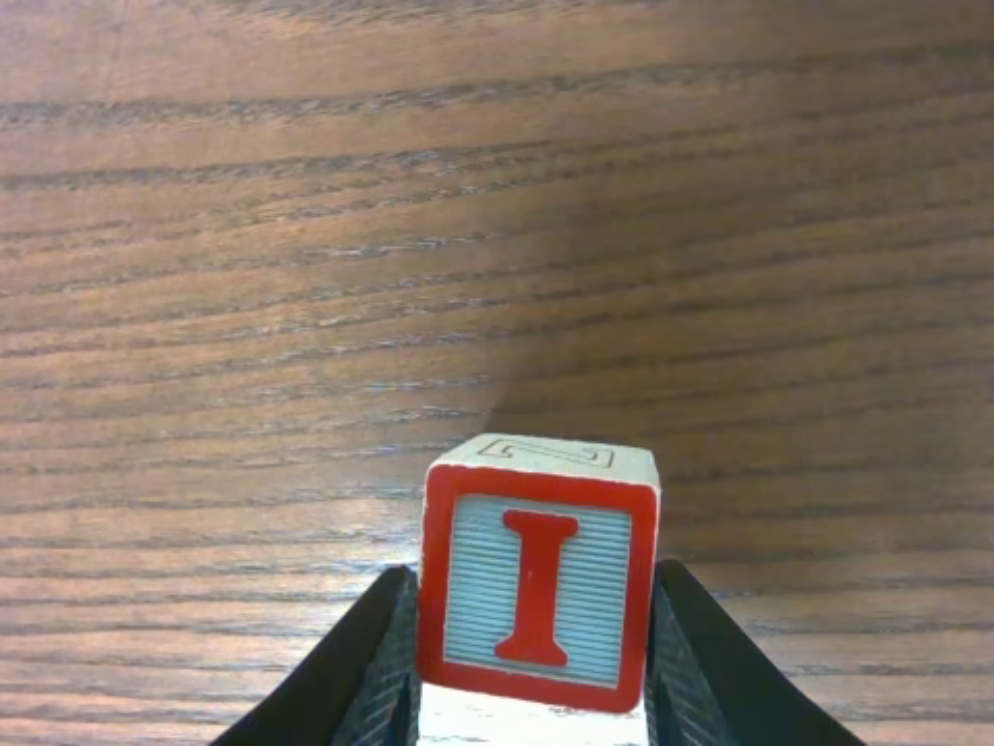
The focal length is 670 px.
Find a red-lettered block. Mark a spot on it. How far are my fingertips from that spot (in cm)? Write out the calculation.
Where the fingertips would meet: pixel (520, 617), depth ~ 9.5 cm
Red-lettered block: pixel (539, 521), depth ~ 8.2 cm
Forward = object depth - fingertip depth = 8.2 - 9.5 = -1.3 cm
Right of the fingertips ~ 0.2 cm
Down from the fingertips ~ -1.6 cm
Distance = sqrt(forward**2 + right**2 + down**2) = sqrt((-1.3)**2 + 0.2**2 + (-1.6)**2) = 2.1 cm
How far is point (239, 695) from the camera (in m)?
0.12
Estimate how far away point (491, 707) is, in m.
0.12
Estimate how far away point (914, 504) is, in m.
0.10
